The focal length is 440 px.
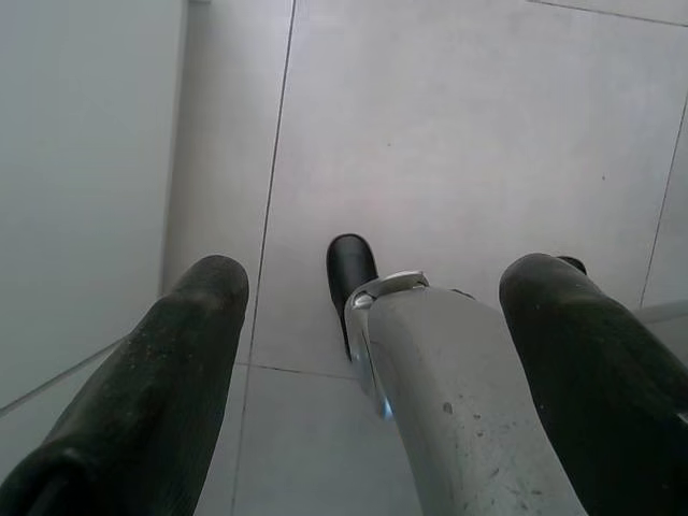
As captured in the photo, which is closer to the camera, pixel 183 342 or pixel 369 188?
pixel 183 342

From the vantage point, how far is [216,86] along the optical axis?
59.2 centimetres

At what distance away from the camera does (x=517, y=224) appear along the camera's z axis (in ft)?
2.071

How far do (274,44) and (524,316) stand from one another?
1.955 feet

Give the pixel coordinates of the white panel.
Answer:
[75, 161]

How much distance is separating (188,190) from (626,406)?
61.0cm

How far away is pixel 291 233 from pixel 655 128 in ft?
1.777

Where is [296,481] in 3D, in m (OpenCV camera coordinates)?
(-0.077, 0.336, 0.656)

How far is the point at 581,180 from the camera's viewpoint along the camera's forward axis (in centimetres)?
63.0

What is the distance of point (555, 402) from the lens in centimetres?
7.9

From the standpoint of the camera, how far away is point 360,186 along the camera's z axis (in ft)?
2.019

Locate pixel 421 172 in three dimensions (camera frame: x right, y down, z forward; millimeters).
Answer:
(105, -119, 617)

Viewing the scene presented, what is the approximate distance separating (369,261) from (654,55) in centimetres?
49.5

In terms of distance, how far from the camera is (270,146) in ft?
1.981

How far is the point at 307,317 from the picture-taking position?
24.92 inches

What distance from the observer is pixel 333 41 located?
0.592m

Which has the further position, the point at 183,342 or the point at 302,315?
the point at 302,315

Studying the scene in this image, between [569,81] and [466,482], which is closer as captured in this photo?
[466,482]
